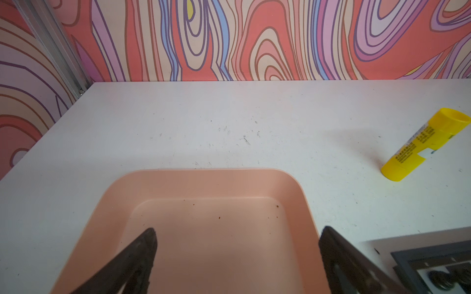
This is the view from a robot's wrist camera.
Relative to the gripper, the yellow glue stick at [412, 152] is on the right.
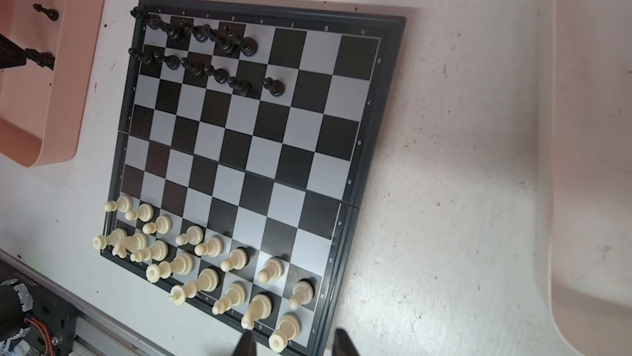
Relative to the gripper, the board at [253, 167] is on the left.
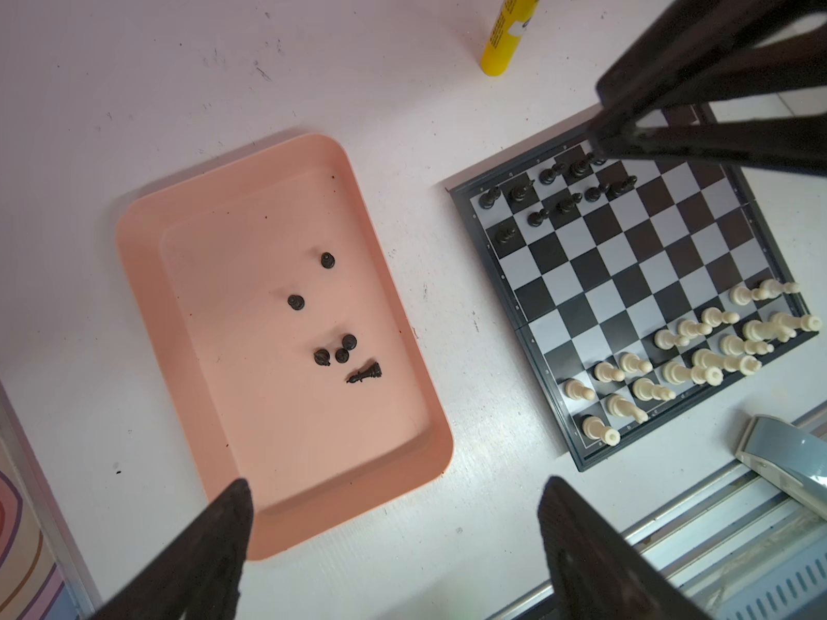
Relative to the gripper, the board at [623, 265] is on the right.
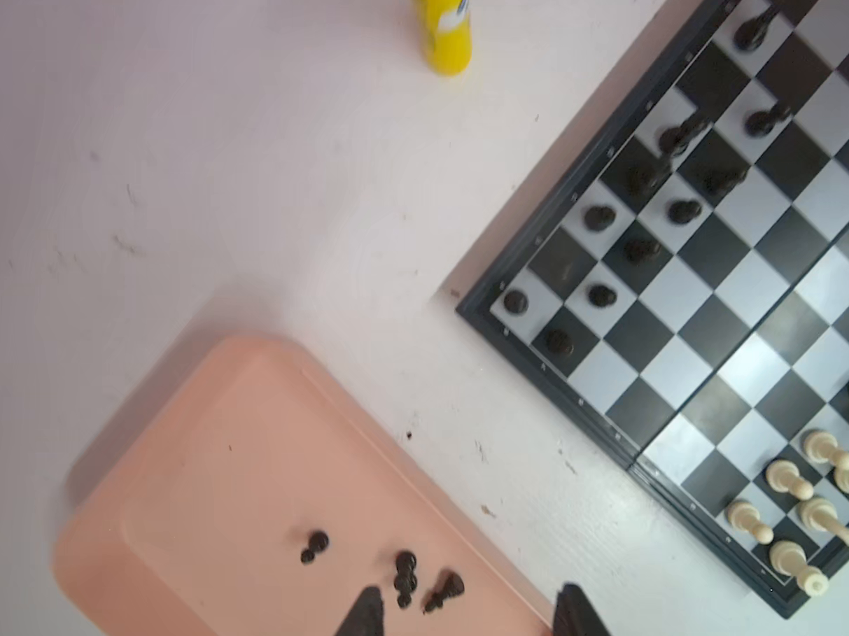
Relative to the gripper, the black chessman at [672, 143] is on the right.
